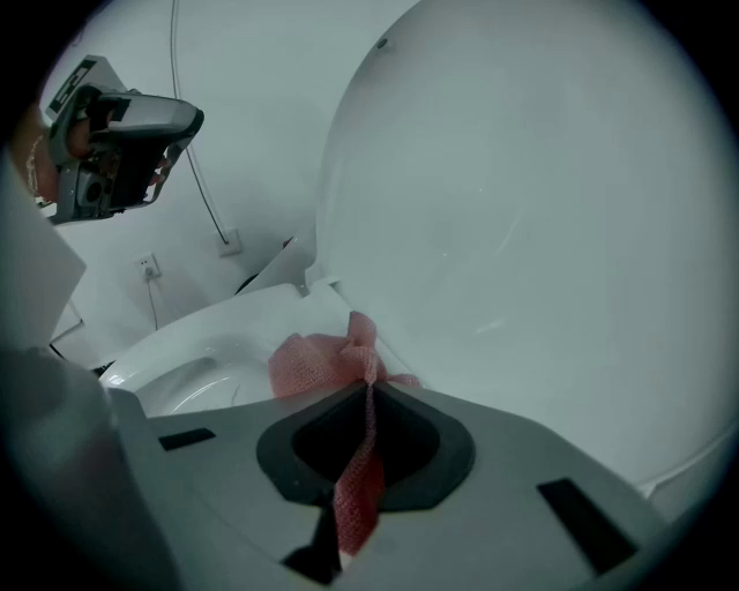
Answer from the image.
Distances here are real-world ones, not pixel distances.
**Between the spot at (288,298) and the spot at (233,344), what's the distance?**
81 millimeters

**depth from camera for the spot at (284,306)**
190 millimeters

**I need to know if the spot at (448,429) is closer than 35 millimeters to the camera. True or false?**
false

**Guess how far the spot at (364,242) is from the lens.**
167 millimeters

